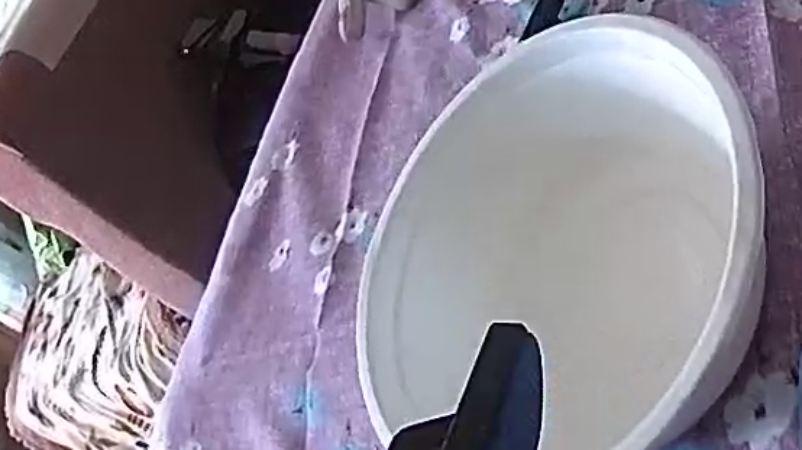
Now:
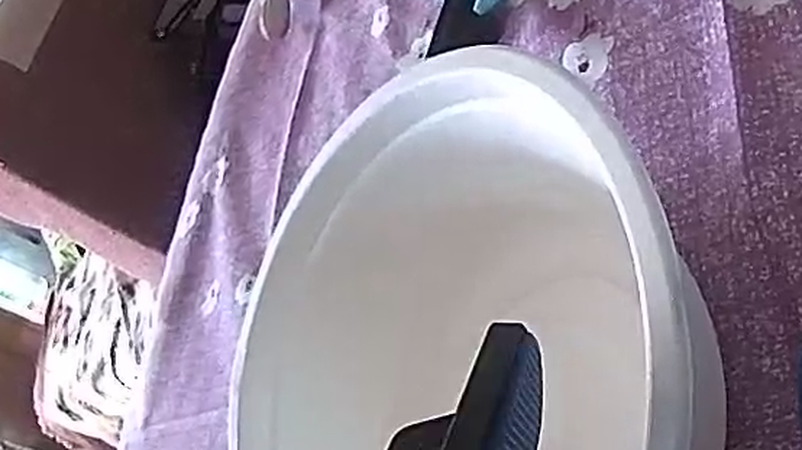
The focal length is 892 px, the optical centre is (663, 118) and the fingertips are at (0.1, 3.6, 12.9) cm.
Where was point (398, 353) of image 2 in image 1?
[503, 260]
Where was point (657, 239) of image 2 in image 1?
[739, 146]
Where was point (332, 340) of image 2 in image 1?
[453, 235]
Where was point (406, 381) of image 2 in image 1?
[502, 283]
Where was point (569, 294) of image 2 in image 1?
[643, 206]
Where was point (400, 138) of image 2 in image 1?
[526, 83]
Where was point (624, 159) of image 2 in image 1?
[728, 86]
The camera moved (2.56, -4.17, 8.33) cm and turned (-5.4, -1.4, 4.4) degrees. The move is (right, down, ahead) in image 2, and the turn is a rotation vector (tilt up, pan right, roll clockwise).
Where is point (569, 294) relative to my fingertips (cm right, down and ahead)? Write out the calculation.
Same point in image 1: (643, 206)
Lens distortion: small
Corrected for the turn = (643, 206) rotated by (5.4, 1.4, -4.4) degrees = (668, 122)
Shift in y = 122 - 294 = -172 px
Pixels from centre = 122 - 118 = 4 px
Depth = (focal length × move down - pixels from centre × move ahead) / shift = (892 × (-4.17) - 4 × 8.33) / (-172) = (-3719.64 - 33.32) / (-172) = -3752.96 / (-172) = 21.8 cm
Right of the camera = (x - centre x) × depth / focal length = (569 - 663) × 21.8 / 892 = -2.3 cm
Down from the camera = (y - centre y) × depth / focal length = (294 - 118) × 21.8 / 892 = 4.3 cm
Offset = (right, down, depth) - fingertips = (-2.3, 4.3, 21.8) - (0.1, 3.6, 12.9) = (-2.4, 0.7, 8.9) cm
Would closing now pinch that exact spot? no
